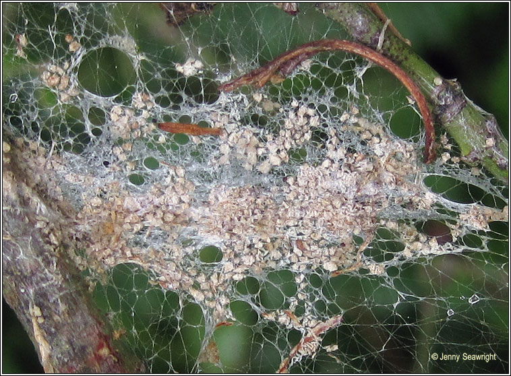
### I'm about to grab the curved brown stick at pixel 350,47. How wide is it? I need it in m. Digits only.
0.001

### Give me a length estimate for the curved brown stick at pixel 350,47. I need it in m. Digits only.
0.018

